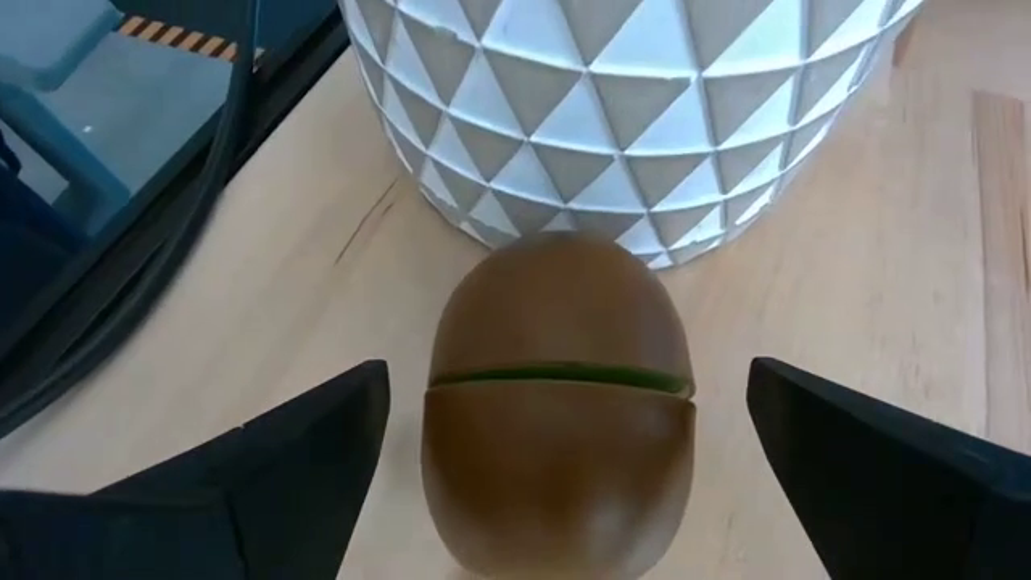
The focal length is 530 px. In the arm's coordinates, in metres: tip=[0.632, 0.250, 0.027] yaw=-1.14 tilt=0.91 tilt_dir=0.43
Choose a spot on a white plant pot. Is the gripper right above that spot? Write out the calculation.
White plant pot: pixel (621, 113)
Going straight down, the gripper lands at: (577, 384)
Offset right in the image ≈ 0.005 m
Offset up in the image ≈ 0.032 m
Image right, in the arm's axes = (cos(yaw), sin(yaw)) = (cos(-1.14), sin(-1.14)) = (0.418, -0.909)
Image up, in the arm's axes = (-sin(yaw), cos(yaw)) = (0.909, 0.418)
Move = offset right × image right + offset up × image up = 0.005 × (0.418, -0.909) + 0.032 × (0.909, 0.418) = (0.031, 0.009) m
Goal = tip + move = (0.632, 0.250) + (0.031, 0.009) = (0.663, 0.259) m
Distance to move = √(0.031² + 0.009²) = 0.032 m
Lined up (within 0.02 m)? 0.032 ≥ 0.02, so no
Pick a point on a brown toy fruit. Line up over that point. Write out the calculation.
Brown toy fruit: pixel (556, 395)
Going straight down, the gripper lands at: (577, 384)
Offset right in the image ≈ -0.006 m
Offset up in the image ≈ -0.011 m
Image right, in the arm's axes = (cos(yaw), sin(yaw)) = (cos(-1.14), sin(-1.14)) = (0.418, -0.909)
Image up, in the arm's axes = (-sin(yaw), cos(yaw)) = (0.909, 0.418)
Move = offset right × image right + offset up × image up = -0.006 × (0.418, -0.909) + (-0.011) × (0.909, 0.418) = (-0.013, 0.001) m
Goal = tip + move = (0.632, 0.250) + (-0.013, 0.001) = (0.619, 0.251) m
Distance to move = √((-0.013)² + 0.001²) = 0.013 m
Lined up before the move (within 0.02 m)? 0.013 < 0.02, so yes
